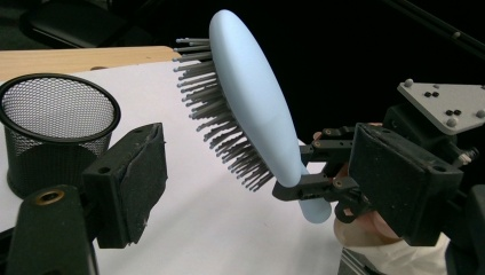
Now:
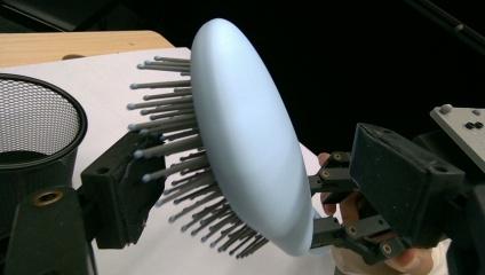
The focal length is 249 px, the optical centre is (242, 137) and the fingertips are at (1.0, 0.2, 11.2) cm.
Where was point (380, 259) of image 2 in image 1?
[362, 206]
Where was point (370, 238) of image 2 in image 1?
[353, 192]
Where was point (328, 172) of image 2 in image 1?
[320, 142]
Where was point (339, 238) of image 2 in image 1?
[327, 191]
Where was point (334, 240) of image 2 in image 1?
[324, 192]
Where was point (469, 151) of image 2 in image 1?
[430, 117]
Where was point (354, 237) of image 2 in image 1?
[339, 189]
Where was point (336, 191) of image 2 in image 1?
[329, 162]
